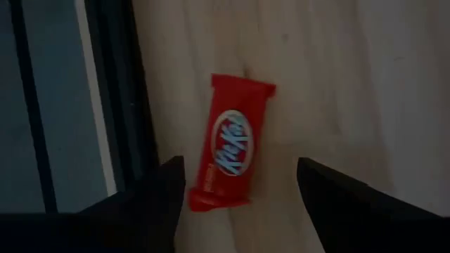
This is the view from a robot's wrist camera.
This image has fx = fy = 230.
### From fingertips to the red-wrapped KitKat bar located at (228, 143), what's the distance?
Close to 1.8 cm.

